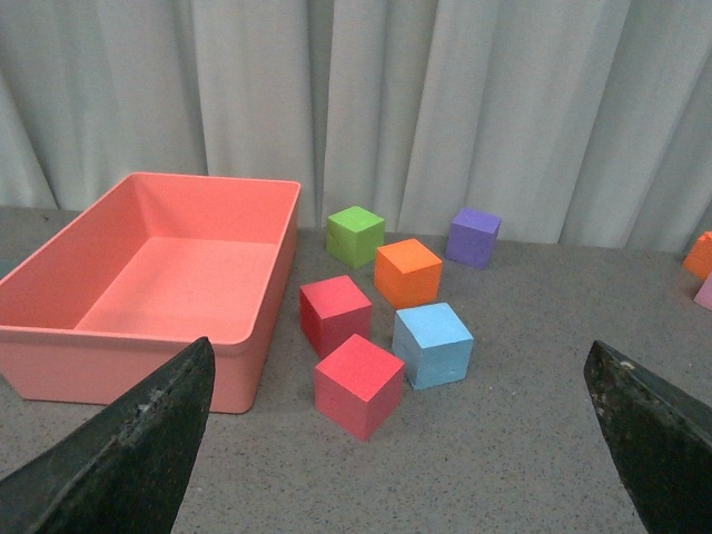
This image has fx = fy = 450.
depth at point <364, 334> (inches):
19.2
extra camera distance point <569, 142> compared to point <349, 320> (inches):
6.6
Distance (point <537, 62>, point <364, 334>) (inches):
16.7
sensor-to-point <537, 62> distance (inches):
22.8
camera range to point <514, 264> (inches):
26.5
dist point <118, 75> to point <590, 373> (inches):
27.3
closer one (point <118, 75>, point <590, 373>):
point <590, 373>
